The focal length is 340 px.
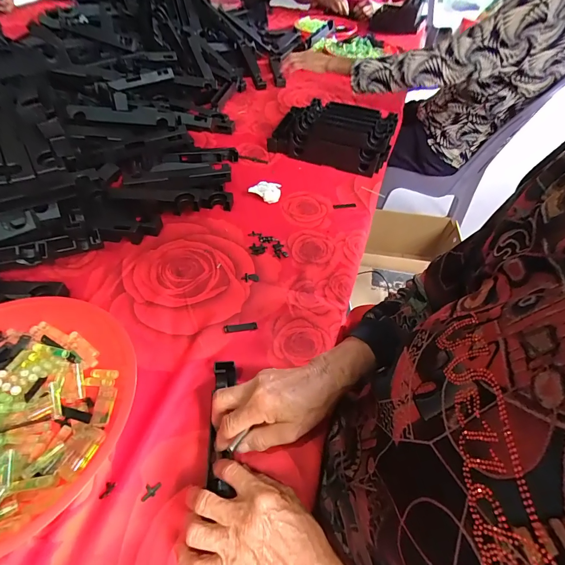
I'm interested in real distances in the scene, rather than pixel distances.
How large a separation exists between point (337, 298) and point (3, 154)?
536mm

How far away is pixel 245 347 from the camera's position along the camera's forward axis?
451 millimetres

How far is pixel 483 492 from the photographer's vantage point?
0.187 meters

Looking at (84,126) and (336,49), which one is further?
(336,49)

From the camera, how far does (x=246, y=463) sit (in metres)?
0.355

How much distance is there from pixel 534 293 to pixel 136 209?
1.959ft

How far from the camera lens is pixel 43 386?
394mm

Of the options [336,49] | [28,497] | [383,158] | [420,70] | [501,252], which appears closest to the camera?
[501,252]

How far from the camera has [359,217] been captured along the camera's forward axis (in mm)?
674

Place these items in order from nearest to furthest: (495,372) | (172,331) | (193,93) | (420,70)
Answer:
1. (495,372)
2. (172,331)
3. (420,70)
4. (193,93)

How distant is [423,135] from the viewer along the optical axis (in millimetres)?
1109

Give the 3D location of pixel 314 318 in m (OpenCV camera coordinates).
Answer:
(0.047, 0.052, 0.492)

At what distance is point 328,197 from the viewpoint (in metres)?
0.686

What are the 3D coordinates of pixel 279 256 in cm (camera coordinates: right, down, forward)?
(-0.5, -4.5, 58.1)

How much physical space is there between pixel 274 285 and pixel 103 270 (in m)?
0.270

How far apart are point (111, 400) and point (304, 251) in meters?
0.365

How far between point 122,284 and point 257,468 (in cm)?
33.4

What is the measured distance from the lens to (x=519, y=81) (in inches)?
33.37

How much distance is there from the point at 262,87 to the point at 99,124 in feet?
1.759

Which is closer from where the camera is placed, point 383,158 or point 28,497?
point 28,497

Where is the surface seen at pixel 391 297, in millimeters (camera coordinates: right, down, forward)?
(134, 18, 420)

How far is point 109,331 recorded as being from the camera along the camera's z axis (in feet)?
1.277

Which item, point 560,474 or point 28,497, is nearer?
point 560,474
